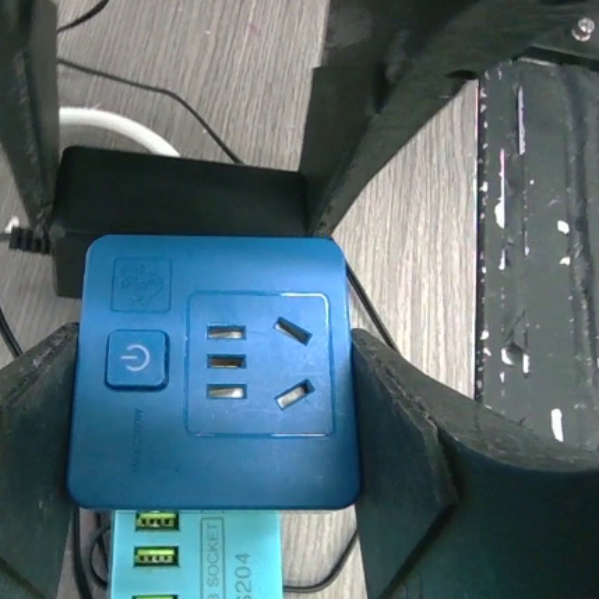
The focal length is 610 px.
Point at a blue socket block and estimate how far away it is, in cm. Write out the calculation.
Position in the image: (212, 409)
Edges: (214, 238), (214, 508)
Span in the image = 508 - 238 = 270 px
True span ≈ 5.6 cm
Distance = focal length * true span / span in the image = 610 * 5.6 / 270 = 12.7 cm
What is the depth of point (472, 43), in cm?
11.1
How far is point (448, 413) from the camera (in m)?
0.089
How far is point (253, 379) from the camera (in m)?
0.124
